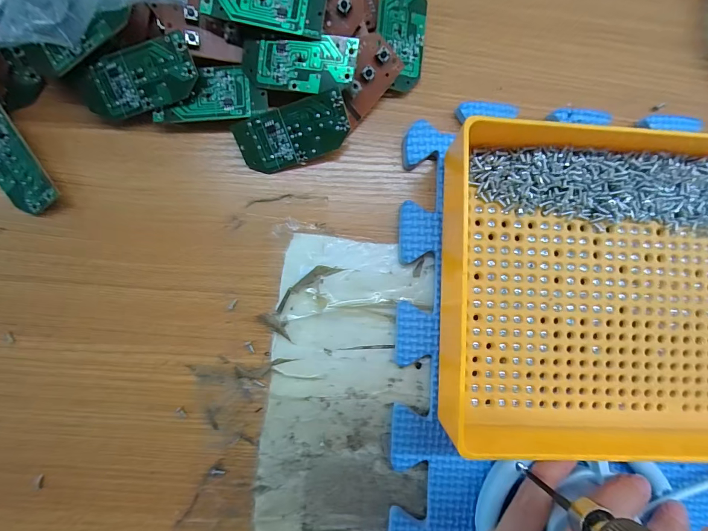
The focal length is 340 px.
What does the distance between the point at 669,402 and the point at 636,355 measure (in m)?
0.030

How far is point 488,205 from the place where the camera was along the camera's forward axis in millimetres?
176

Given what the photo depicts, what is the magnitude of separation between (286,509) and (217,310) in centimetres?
11.3

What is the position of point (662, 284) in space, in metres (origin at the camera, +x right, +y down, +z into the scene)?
(0.163, 0.010, 0.179)

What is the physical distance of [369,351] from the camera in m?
0.189

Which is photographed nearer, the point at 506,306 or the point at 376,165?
the point at 506,306

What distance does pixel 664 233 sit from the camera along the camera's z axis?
18.0 cm

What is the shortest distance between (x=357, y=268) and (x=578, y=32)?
19.8 cm

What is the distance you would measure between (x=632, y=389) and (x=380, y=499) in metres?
0.145

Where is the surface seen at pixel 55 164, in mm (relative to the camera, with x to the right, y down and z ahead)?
(-160, -54, 182)

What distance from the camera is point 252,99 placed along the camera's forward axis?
0.182m

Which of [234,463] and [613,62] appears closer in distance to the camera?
[234,463]

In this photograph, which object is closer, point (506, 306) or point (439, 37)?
point (506, 306)

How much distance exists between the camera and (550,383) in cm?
17.3

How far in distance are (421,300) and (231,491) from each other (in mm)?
145

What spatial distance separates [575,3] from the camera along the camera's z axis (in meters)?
0.206

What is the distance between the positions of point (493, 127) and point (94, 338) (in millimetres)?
227

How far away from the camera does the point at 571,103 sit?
20.3cm

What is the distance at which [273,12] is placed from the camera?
17.0 cm

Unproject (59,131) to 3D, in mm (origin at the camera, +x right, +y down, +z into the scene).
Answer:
(-158, -72, 182)

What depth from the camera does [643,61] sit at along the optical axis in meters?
0.209
